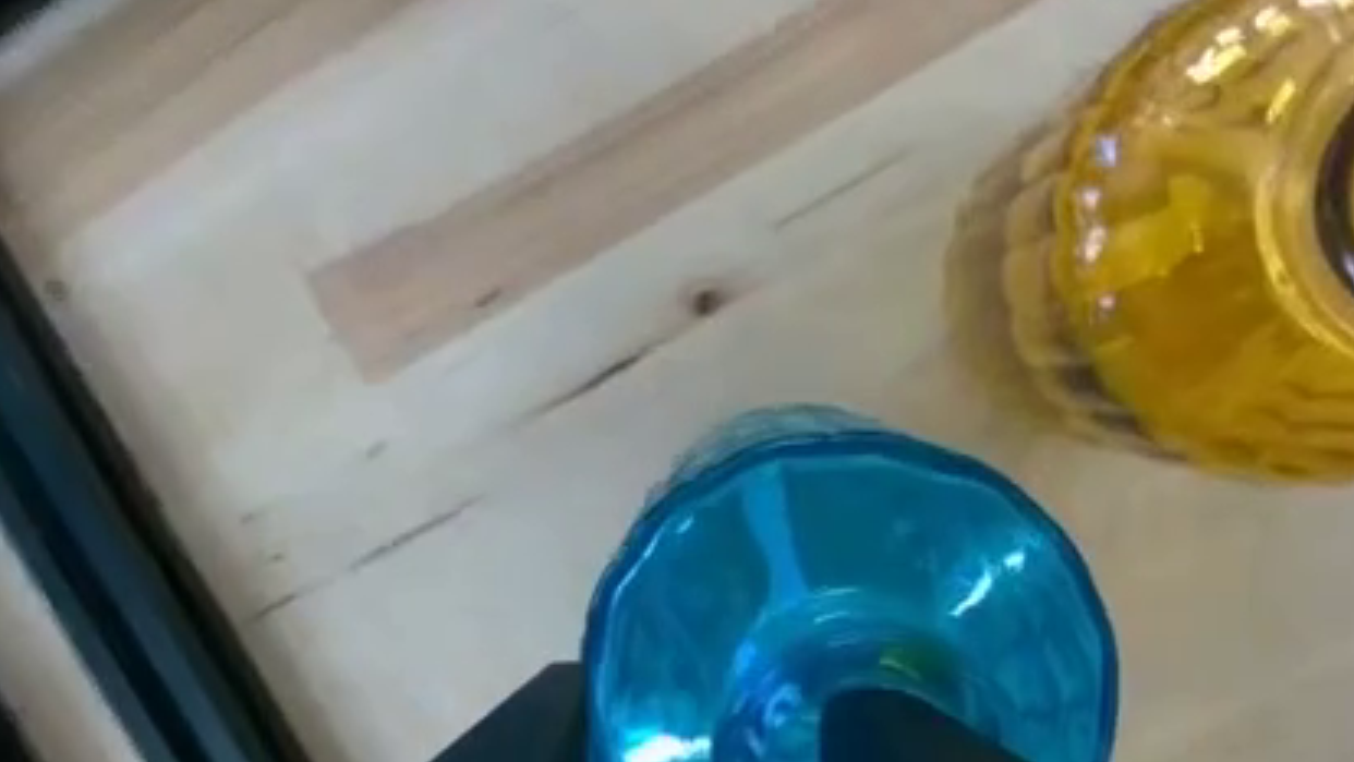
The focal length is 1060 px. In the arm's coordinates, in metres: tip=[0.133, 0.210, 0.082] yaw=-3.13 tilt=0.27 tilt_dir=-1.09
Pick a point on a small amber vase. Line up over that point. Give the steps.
Small amber vase: pixel (1332, 207)
Where the gripper would land: (725, 692)
Error right in the image ≈ 0.059 m
Error up in the image ≈ 0.051 m
Image right, in the arm's axes = (cos(yaw), sin(yaw)) = (cos(-3.13), sin(-3.13)) = (-1.000, -0.012)
Image up, in the arm's axes = (-sin(yaw), cos(yaw)) = (0.012, -1.000)
Move = error right × image right + error up × image up = 0.059 × (-1.000, -0.012) + 0.051 × (0.012, -1.000) = (-0.058, -0.052) m
New position = tip + move = (0.133, 0.210) + (-0.058, -0.052) = (0.075, 0.158) m
Length of the move = √((-0.058)² + (-0.052)²) = 0.078 m
Lined up to begin with (within 0.02 m)? 0.078 ≥ 0.02, so no
